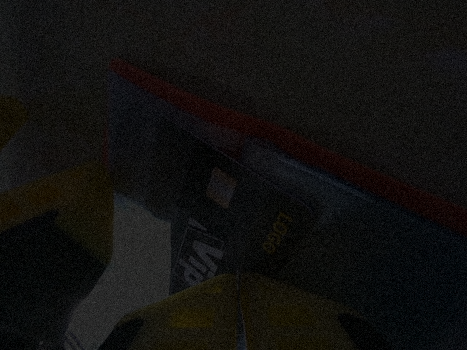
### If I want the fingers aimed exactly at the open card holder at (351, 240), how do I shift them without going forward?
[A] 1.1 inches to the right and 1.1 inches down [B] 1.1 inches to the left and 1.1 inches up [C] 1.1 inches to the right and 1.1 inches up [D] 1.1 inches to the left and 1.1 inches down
C

